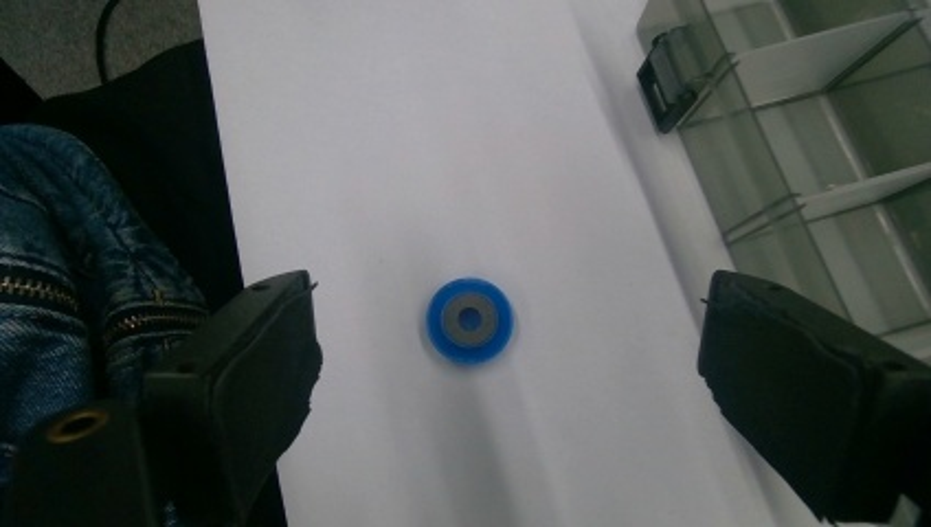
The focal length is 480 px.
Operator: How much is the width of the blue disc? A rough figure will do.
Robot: 1 inch
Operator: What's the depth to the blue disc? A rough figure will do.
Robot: 6 inches
